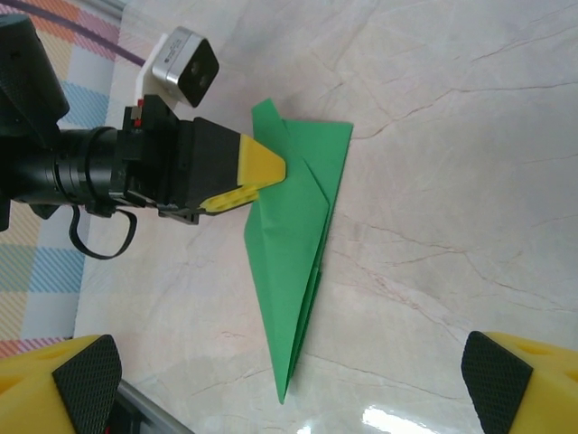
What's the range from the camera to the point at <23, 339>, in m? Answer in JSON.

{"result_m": 0.660}

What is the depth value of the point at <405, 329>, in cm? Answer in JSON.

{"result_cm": 18.7}

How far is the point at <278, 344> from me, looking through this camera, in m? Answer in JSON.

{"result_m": 0.235}

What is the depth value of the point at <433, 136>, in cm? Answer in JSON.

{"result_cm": 19.2}

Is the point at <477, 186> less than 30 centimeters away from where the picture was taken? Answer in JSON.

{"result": true}

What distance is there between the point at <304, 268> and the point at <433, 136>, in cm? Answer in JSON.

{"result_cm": 10.9}

